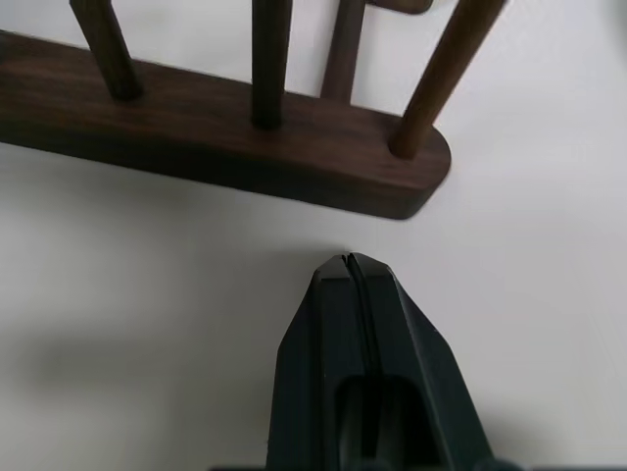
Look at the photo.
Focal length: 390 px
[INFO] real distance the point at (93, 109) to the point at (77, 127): 6 millimeters
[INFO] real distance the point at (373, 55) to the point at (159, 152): 84 millimeters
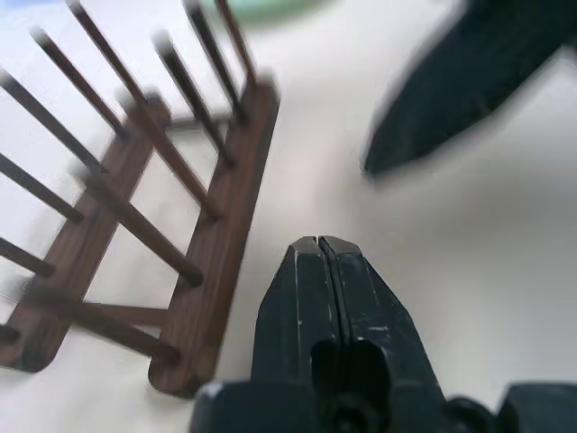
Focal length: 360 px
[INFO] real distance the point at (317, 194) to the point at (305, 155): 32 millimeters
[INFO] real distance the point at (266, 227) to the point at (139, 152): 118 millimeters
